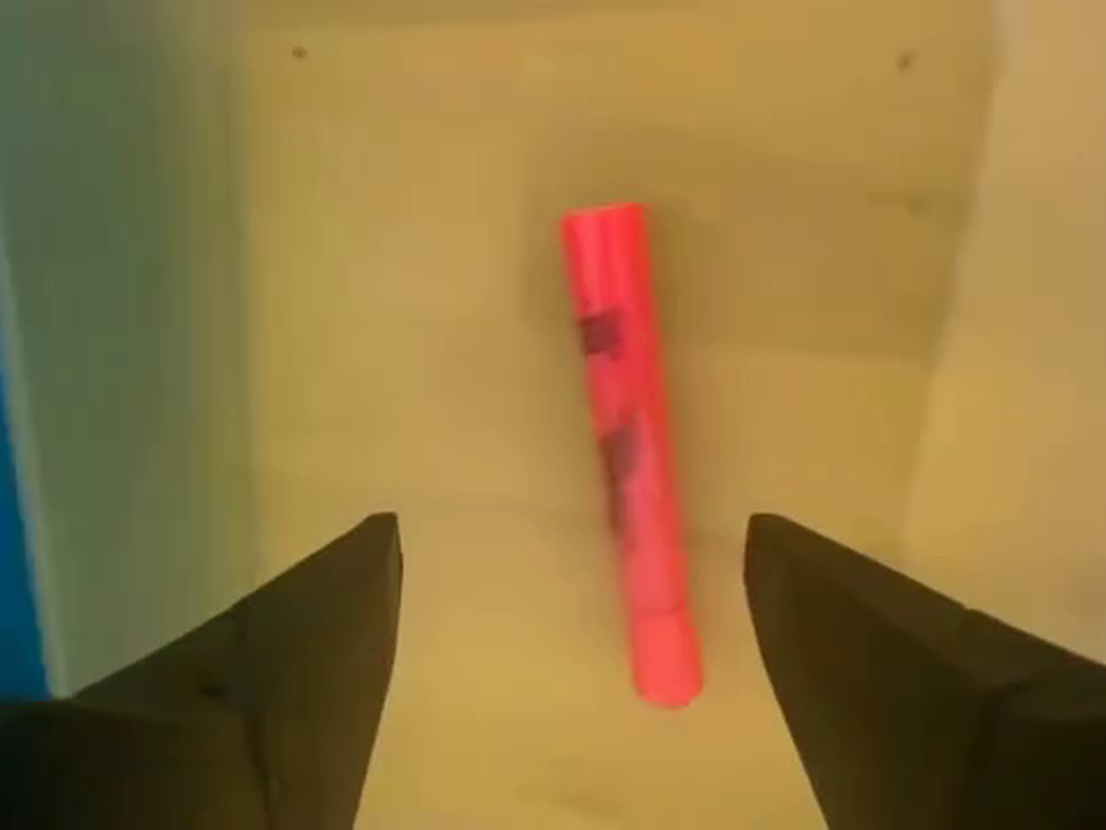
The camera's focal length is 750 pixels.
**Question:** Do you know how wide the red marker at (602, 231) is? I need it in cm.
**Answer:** 1.5

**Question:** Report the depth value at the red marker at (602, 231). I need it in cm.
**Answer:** 14.9

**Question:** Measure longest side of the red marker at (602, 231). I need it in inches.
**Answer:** 4.4

